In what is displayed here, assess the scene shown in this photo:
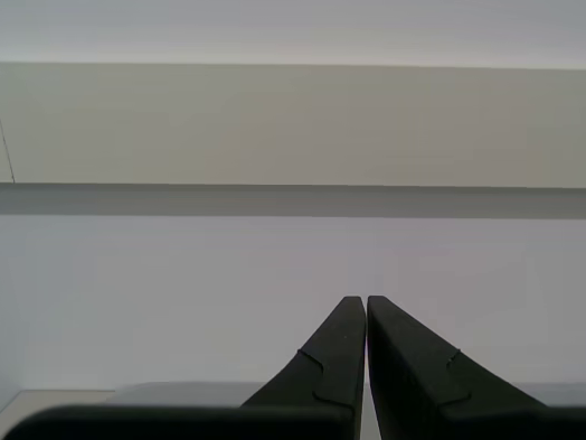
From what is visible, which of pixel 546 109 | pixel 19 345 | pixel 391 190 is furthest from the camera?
pixel 19 345

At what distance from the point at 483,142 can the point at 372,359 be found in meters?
0.435

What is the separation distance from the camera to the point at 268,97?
0.459 meters

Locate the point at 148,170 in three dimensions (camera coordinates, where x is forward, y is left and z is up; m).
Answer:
(0.486, 0.155, 0.052)

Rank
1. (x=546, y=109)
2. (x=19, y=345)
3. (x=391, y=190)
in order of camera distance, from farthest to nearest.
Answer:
(x=19, y=345), (x=391, y=190), (x=546, y=109)

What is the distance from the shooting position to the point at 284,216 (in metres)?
0.540

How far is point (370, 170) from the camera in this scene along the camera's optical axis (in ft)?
1.570

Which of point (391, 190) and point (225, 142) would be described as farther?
point (391, 190)

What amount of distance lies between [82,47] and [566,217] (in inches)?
23.15

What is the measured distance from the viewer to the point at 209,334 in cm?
59.2

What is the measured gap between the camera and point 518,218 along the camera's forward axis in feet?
1.733

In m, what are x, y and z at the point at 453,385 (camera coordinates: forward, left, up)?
(0.060, -0.023, -0.023)

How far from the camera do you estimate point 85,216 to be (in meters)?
0.550

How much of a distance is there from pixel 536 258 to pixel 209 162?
41.9 cm

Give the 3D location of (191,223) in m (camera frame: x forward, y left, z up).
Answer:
(0.548, 0.123, -0.005)

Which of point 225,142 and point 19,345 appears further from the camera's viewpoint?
point 19,345

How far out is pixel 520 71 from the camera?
44.1cm

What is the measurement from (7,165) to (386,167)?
408 millimetres

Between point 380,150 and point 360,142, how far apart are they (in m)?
0.023

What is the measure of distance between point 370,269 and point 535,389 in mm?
301

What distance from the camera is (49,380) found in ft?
2.048

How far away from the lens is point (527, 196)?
518 mm

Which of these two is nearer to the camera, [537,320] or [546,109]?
[546,109]
